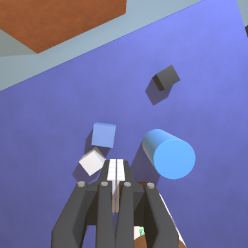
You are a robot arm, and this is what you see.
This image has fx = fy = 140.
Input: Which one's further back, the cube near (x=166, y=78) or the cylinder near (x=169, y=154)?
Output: The cube.
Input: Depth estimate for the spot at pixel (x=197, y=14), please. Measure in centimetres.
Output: 21.6 centimetres.
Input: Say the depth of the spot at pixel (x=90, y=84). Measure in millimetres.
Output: 221 millimetres.
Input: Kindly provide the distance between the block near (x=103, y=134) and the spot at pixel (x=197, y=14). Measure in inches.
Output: 8.7 inches.
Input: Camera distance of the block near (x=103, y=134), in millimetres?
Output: 203 millimetres.
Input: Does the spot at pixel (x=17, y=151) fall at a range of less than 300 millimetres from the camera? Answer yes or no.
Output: Yes.
